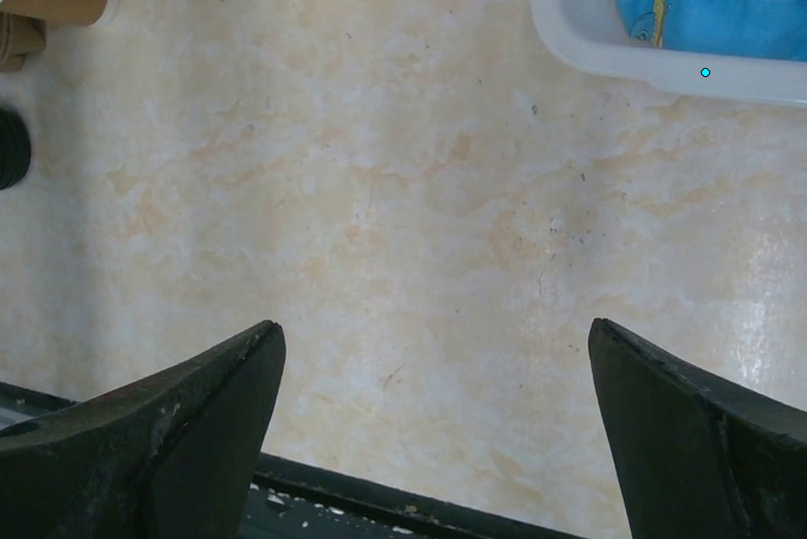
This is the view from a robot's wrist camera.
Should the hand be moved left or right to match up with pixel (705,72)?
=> Right
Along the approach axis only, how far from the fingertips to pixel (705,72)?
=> 121 millimeters
